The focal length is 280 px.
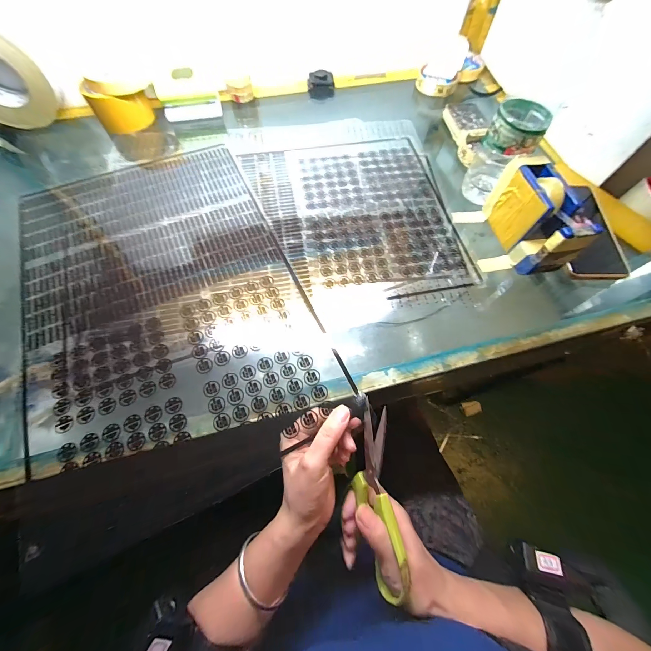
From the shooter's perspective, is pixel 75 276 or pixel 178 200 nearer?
pixel 75 276

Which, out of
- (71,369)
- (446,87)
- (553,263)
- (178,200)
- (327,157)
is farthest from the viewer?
(446,87)

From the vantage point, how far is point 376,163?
471 mm

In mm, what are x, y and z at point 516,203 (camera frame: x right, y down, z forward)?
(248, -159, 361)

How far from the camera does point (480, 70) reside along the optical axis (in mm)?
596

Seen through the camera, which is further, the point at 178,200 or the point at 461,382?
the point at 461,382

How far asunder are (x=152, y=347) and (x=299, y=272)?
19.7 cm

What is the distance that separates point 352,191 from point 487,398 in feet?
3.21

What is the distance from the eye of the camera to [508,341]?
343 millimetres

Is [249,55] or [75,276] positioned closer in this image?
[75,276]

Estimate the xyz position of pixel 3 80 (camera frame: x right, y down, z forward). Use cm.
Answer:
(-55.1, -41.9, 47.4)

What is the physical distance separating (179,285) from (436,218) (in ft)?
1.23

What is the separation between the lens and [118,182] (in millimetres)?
440

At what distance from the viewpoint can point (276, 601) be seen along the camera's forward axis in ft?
0.86

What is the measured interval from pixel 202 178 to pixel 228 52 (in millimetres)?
380

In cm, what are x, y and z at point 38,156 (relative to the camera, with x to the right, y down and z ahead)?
(-57.5, -33.9, 55.6)

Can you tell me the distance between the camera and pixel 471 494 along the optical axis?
1.01 metres

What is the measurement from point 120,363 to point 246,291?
6.35 inches

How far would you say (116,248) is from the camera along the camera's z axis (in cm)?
37.8

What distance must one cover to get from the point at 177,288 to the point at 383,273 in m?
0.27

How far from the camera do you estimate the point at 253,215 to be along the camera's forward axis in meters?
0.41

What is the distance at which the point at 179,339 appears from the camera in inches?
12.77

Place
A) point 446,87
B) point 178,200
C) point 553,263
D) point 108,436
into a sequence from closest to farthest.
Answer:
point 108,436, point 553,263, point 178,200, point 446,87
